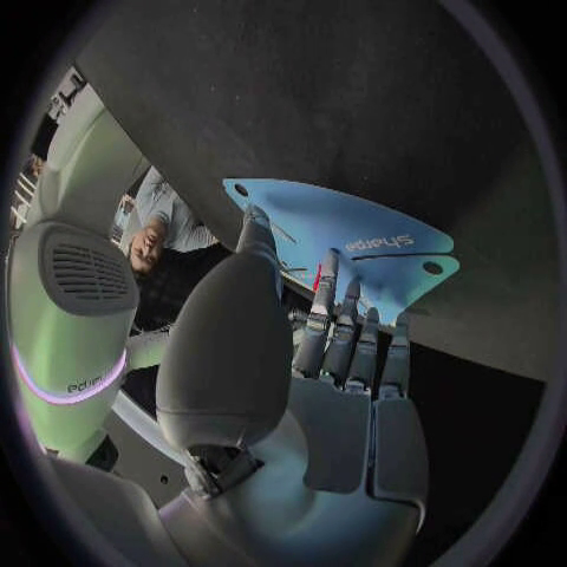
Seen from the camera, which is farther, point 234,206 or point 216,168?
point 234,206

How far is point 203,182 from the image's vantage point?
0.544 feet

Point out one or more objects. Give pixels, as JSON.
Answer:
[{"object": "red pin", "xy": [317, 278]}]

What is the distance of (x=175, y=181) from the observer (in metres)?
0.203

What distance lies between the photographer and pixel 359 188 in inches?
2.92

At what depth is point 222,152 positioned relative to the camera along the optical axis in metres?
0.103

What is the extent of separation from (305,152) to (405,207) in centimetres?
5.7

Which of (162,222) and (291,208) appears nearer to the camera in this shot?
(291,208)

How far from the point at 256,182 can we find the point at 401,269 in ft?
0.422

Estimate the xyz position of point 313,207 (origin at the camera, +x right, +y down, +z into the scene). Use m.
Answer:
(0.020, -0.044, 0.110)

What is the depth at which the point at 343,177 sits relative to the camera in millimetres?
74

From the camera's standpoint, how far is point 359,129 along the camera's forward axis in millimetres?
48

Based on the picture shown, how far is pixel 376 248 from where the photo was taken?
108 mm

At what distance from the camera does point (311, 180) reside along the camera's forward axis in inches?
3.47

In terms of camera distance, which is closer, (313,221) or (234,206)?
(313,221)

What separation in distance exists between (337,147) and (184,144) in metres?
0.137

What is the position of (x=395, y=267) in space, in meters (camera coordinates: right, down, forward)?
(0.089, -0.010, 0.113)

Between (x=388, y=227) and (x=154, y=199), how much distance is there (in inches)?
41.00
